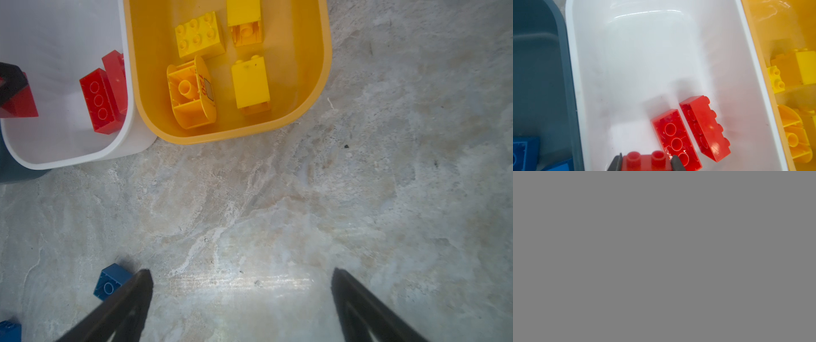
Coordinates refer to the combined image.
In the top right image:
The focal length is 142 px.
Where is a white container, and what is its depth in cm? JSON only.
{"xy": [643, 40], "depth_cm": 18.6}
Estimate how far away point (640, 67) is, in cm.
18.2
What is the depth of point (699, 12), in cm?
18.3
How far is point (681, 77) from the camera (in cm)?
18.6
